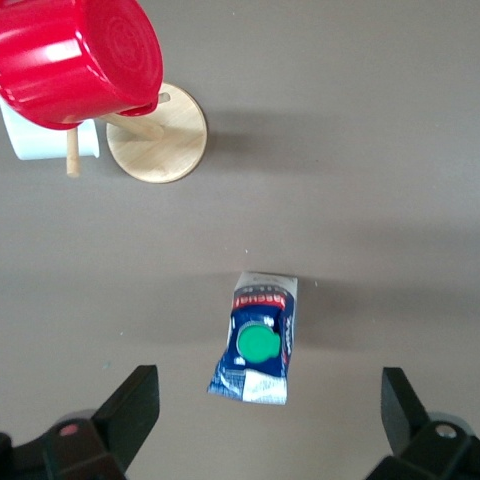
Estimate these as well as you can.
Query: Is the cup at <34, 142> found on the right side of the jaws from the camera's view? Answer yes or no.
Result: no
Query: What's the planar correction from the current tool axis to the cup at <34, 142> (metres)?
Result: left 0.220 m and up 0.136 m
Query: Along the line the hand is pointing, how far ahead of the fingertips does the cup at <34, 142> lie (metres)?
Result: 0.188 m
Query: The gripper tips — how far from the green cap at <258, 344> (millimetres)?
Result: 170 mm
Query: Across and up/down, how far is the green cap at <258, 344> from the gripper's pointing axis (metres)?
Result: left 0.020 m and down 0.038 m
